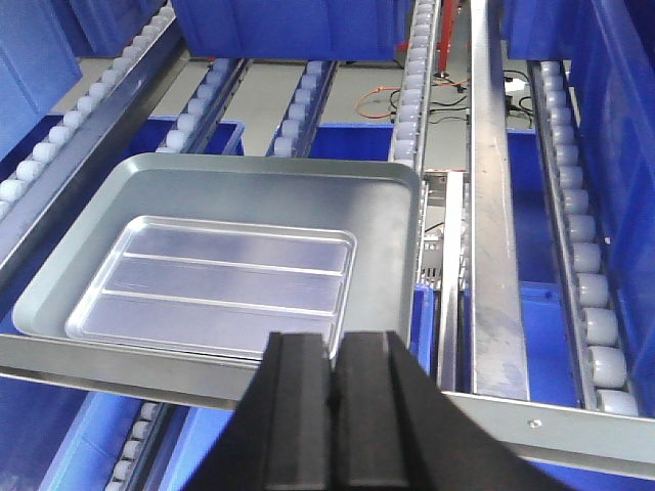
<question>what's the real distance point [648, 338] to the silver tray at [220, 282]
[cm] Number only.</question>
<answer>33.0</answer>
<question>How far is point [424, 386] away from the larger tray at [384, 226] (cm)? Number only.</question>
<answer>39.2</answer>
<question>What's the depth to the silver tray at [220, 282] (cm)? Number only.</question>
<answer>45.2</answer>
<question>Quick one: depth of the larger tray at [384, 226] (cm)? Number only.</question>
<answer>47.9</answer>
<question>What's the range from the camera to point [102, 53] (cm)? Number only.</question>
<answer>79.0</answer>
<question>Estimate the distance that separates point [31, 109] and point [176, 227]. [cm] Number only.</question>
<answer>32.4</answer>
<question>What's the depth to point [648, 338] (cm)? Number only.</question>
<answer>34.2</answer>
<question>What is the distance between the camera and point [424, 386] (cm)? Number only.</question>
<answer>9.0</answer>
